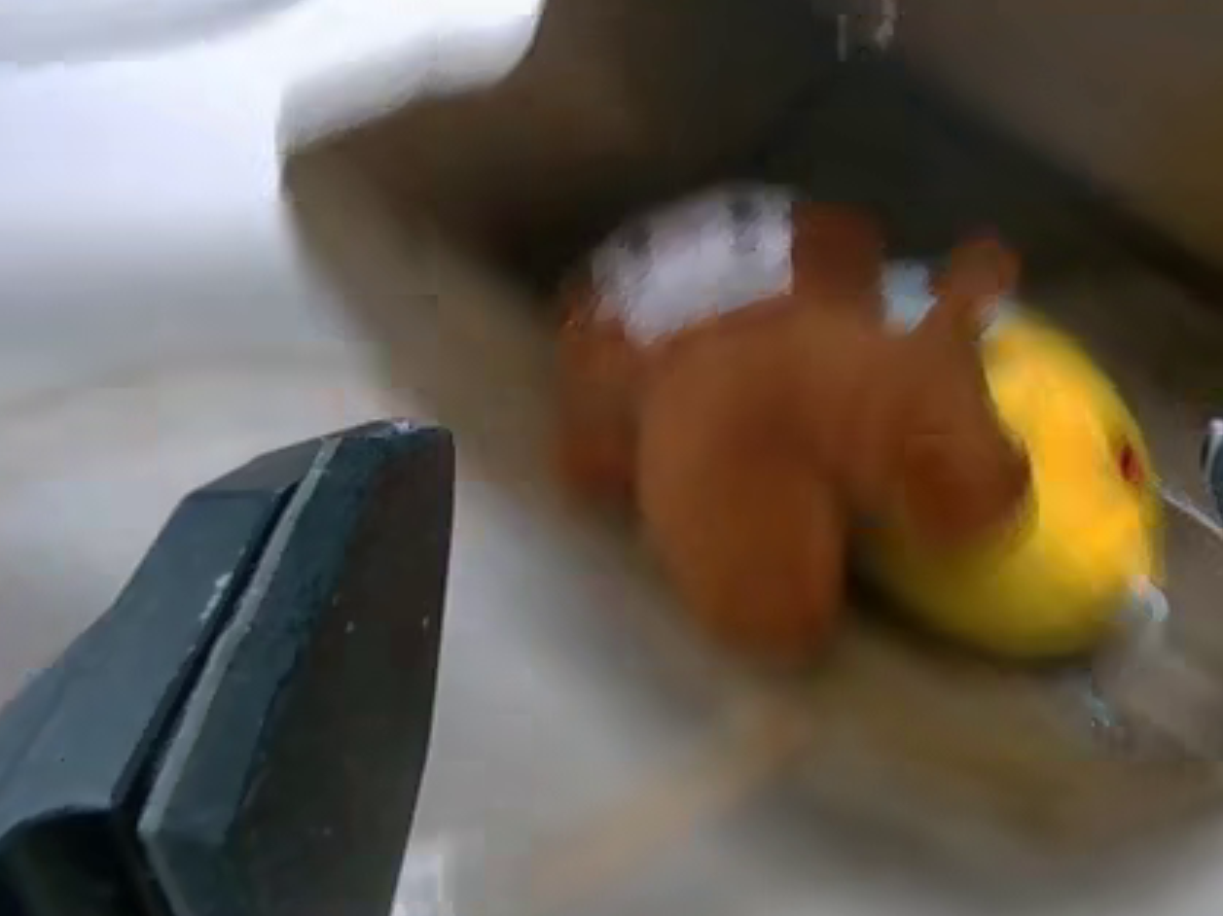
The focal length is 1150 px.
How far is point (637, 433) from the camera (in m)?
0.20
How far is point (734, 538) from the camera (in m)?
0.19
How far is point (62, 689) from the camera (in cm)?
6.1
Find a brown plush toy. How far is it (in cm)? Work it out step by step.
Location: (748, 401)
Edge pixels: (558, 424), (999, 424)
Apparent size = 999 - 558 = 441 px
Actual size ≈ 7.9 cm
Distance = focal length × actual size / apparent size = 1150 × 7.9 / 441 = 20.6 cm
